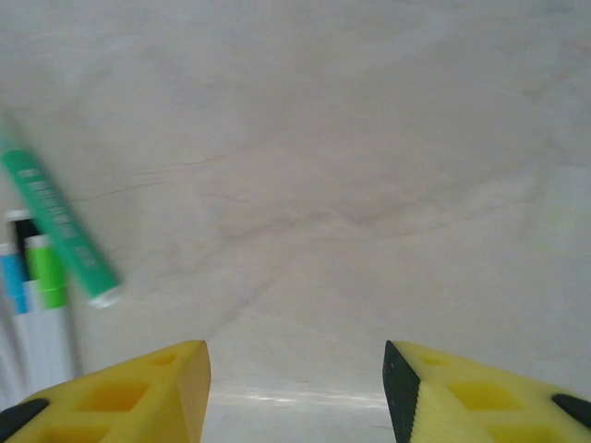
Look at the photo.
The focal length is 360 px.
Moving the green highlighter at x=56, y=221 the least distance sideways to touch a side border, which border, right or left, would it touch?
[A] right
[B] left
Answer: B
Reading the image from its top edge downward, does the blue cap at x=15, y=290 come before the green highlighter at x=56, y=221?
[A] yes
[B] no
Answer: B
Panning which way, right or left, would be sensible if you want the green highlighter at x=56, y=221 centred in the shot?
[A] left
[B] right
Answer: A
